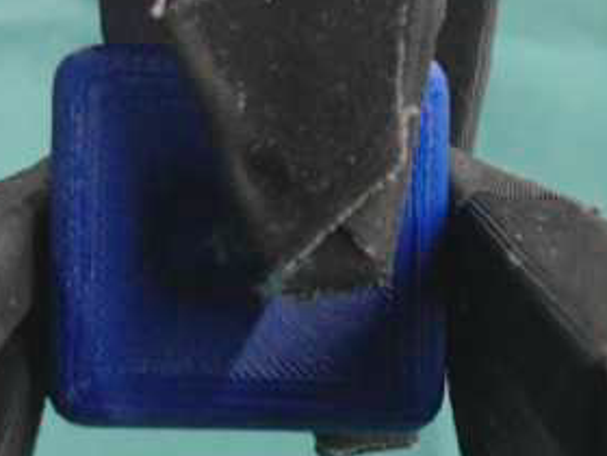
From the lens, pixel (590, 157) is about 57.8 cm away.
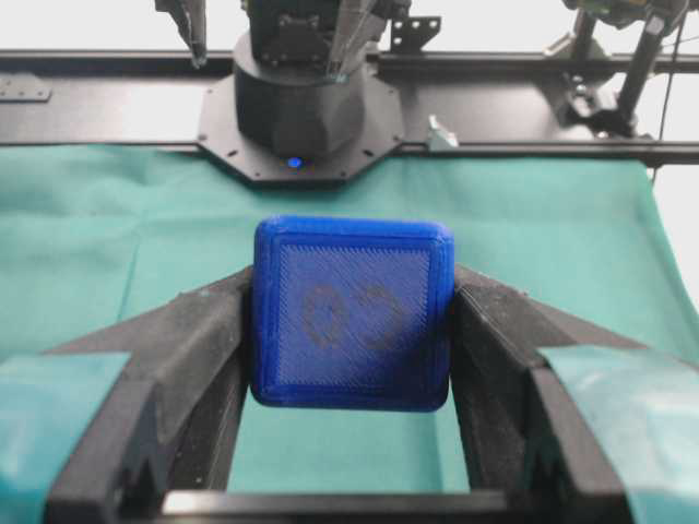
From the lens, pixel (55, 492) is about 8.5 cm away.
